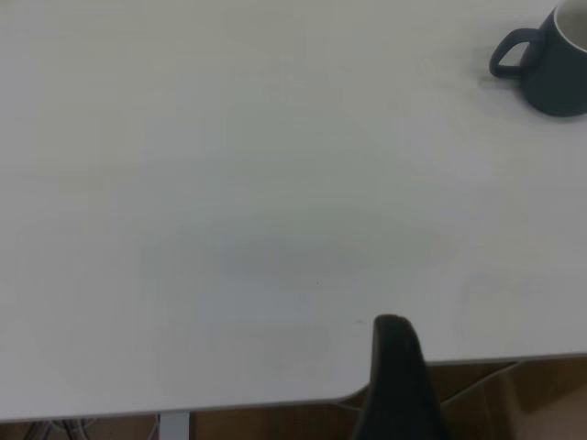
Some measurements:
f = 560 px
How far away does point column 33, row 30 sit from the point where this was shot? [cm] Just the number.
61

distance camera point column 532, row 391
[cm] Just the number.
134

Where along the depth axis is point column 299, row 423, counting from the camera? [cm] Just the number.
121

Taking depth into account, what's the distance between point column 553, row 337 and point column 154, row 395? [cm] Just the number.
33

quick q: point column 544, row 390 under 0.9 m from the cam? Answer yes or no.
No

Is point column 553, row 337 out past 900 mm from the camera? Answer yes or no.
No

